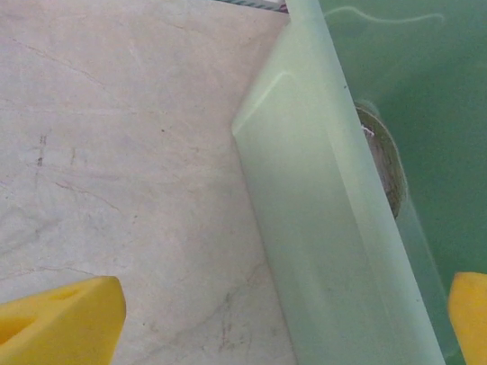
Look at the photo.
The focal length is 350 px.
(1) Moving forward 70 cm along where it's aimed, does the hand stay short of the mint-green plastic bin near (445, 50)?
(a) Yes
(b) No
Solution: b
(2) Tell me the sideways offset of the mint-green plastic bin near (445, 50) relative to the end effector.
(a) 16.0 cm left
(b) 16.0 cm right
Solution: b
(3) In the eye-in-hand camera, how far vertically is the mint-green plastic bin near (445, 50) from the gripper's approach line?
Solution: 1.7 cm up
